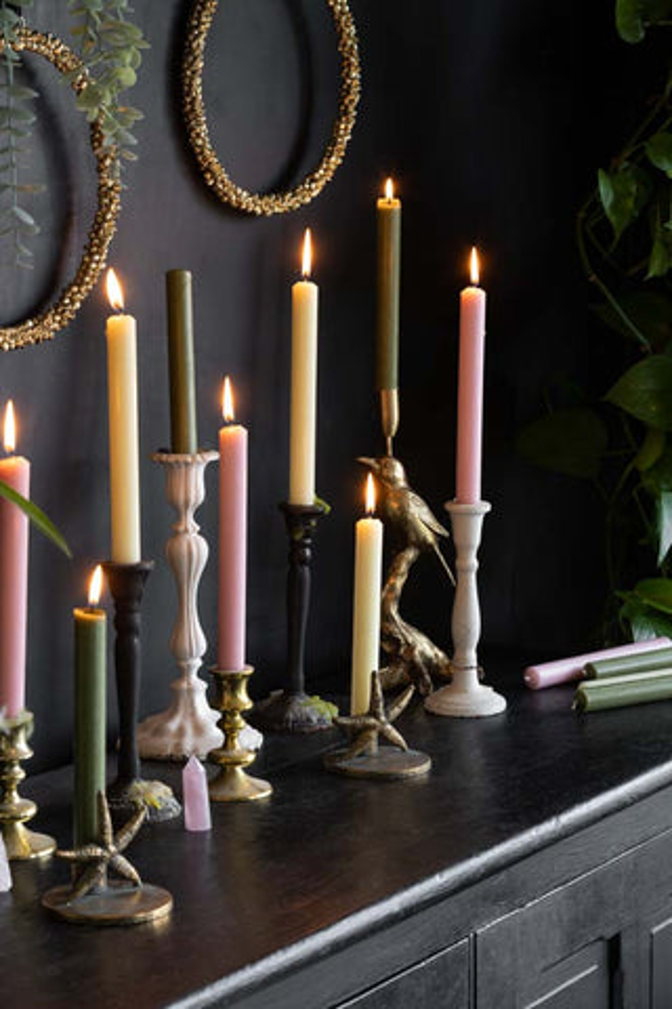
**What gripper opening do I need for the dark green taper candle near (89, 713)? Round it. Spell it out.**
two centimetres

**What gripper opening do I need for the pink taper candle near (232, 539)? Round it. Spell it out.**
two centimetres

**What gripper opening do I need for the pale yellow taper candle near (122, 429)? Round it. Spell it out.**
two centimetres

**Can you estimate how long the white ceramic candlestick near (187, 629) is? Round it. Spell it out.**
twenty-six centimetres

